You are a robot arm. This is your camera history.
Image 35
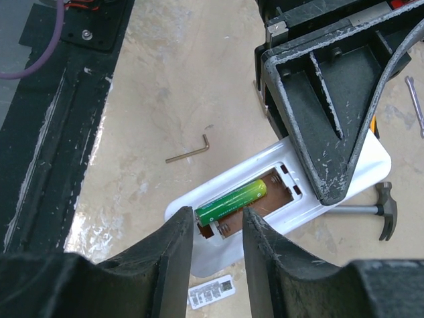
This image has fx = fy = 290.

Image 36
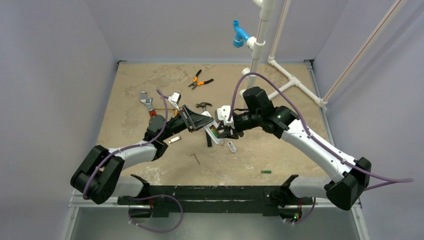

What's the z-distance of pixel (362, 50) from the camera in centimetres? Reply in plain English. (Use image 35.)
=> Roughly 15.9 centimeters from the viewpoint.
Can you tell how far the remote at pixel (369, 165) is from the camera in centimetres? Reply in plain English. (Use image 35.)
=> The camera is 15.5 centimeters from the remote at pixel (369, 165).
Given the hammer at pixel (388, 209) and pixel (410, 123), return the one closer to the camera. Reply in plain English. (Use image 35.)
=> Looks like the hammer at pixel (388, 209).
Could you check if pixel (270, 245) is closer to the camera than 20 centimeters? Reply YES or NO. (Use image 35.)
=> YES
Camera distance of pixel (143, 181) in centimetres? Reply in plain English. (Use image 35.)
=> The depth is 36.9 centimeters.
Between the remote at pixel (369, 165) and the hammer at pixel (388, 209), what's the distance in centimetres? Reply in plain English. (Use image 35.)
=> Close to 28.9 centimeters.
